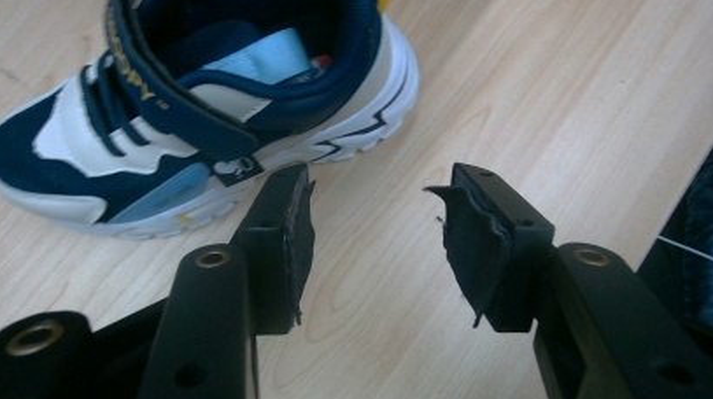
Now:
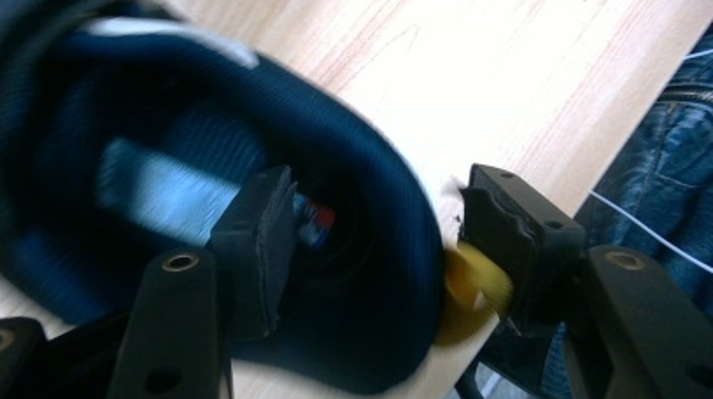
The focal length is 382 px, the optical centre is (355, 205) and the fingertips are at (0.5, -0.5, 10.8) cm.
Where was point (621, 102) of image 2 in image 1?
[674, 155]
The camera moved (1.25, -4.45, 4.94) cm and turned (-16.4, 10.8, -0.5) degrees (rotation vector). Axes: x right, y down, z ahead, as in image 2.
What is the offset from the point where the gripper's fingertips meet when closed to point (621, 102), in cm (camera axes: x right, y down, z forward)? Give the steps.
In image 1: (674, 155)
Lens distortion: small
Corrected for the turn = (674, 155) rotated by (16.4, -10.8, 0.5) degrees = (586, 53)
Shift in y = 53 - 102 = -49 px
Pixels from centre = 53 - 205 = -152 px
Depth = (focal length × move down - pixels from centre × move ahead) / shift = (382 × (-4.45) - (-152) × 4.94) / (-49) = (-1699.9 - (-750.88)) / (-49) = -949.02 / (-49) = 19.4 cm
Right of the camera = (x - centre x) × depth / focal length = (621 - 355) × 19.4 / 382 = 13.5 cm
Down from the camera = (y - centre y) × depth / focal length = (102 - 205) × 19.4 / 382 = -5.2 cm
Offset = (right, down, depth) - fingertips = (13.5, -5.2, 19.4) - (0.5, -0.5, 10.8) = (13.0, -4.7, 8.6) cm
Would the fingertips close on that exact spot? no
